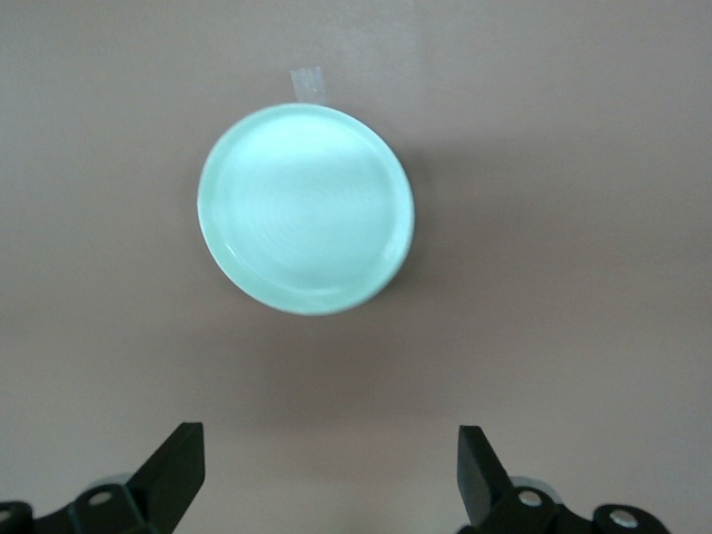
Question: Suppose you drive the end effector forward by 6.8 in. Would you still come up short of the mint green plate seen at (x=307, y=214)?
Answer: Yes.

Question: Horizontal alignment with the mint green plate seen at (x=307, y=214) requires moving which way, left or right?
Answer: left

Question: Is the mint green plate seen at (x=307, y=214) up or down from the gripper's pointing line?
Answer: Up.

